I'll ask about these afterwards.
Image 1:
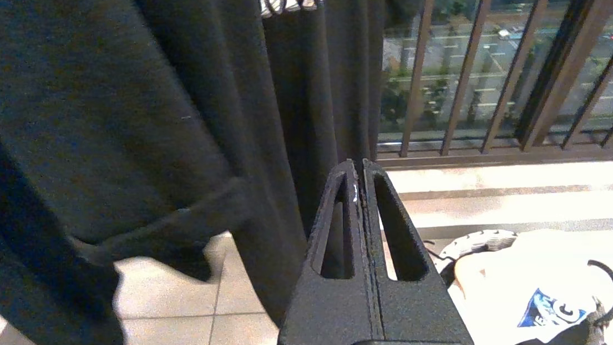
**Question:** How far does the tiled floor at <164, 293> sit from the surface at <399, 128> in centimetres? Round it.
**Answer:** Roughly 95cm.

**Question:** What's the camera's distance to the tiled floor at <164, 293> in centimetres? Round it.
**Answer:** Roughly 122cm.

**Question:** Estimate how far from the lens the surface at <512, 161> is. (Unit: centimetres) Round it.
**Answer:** Roughly 112cm.

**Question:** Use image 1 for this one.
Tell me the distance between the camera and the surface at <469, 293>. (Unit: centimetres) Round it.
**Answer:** Roughly 77cm.

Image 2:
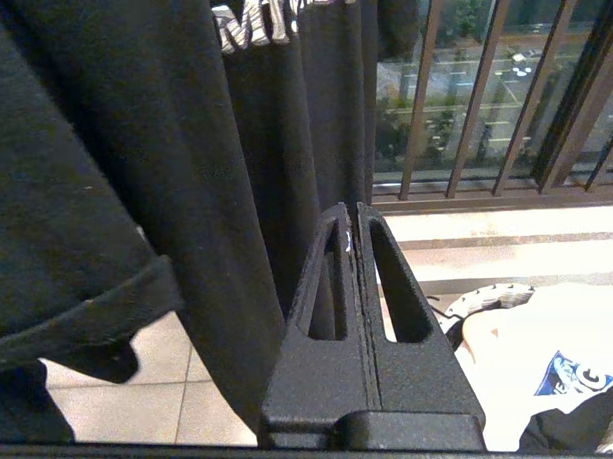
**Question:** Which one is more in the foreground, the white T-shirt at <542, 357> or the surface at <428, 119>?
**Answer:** The white T-shirt at <542, 357>.

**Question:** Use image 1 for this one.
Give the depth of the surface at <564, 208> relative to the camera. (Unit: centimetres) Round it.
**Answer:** Roughly 119cm.

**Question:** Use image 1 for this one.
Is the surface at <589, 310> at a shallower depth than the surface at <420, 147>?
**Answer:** Yes.

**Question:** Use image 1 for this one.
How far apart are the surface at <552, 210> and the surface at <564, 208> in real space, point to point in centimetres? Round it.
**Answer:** Roughly 4cm.

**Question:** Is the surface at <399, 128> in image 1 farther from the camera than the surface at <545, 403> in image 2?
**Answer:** Yes.

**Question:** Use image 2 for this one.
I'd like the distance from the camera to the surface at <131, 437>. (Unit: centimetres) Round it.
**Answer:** Roughly 106cm.

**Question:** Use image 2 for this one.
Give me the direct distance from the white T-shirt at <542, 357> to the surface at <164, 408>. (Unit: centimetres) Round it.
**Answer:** Roughly 93cm.

